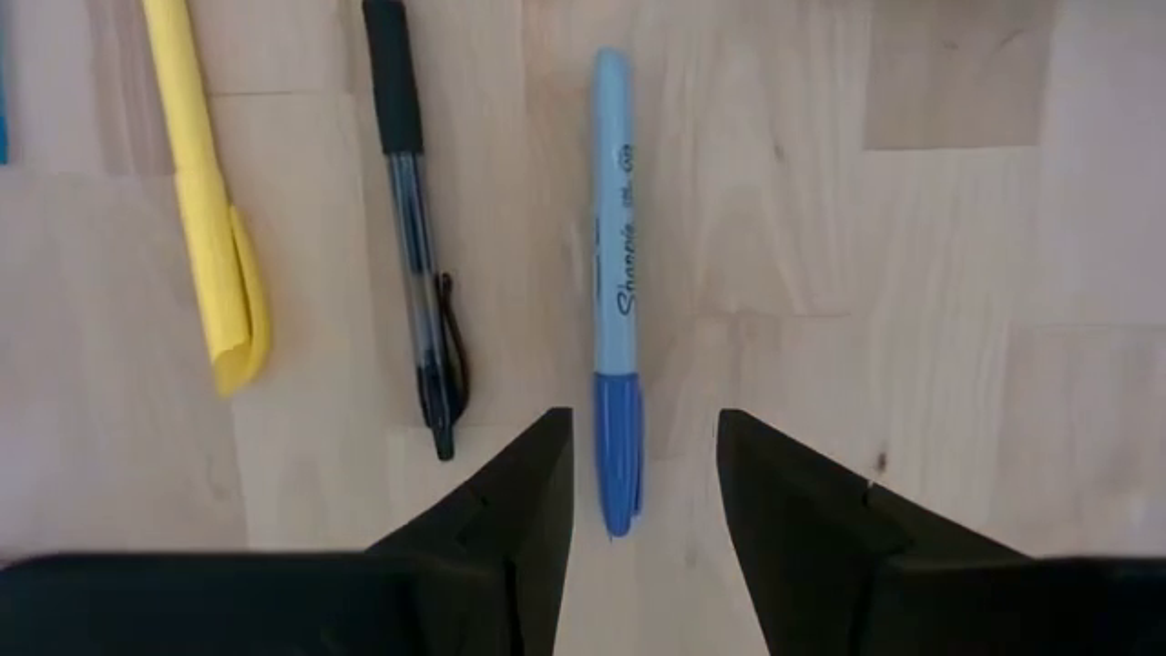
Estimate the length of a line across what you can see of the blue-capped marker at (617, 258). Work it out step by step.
Actual size ~ 13.9 cm
Endpoints: (615, 49), (620, 536)
Size in pixels = sqrt((620 - 615)**2 + (536 - 49)**2) = 487 px
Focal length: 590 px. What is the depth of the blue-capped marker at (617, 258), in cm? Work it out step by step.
Depth = focal length * actual size / size in pixels = 590 * 13.9 / 487 = 16.8 cm
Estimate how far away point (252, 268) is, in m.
0.170
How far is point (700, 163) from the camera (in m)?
0.164
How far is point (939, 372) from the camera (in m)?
0.174
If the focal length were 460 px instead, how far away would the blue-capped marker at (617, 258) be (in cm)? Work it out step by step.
Depth = focal length * actual size / size in pixels = 460 * 13.9 / 487 = 13.1 cm
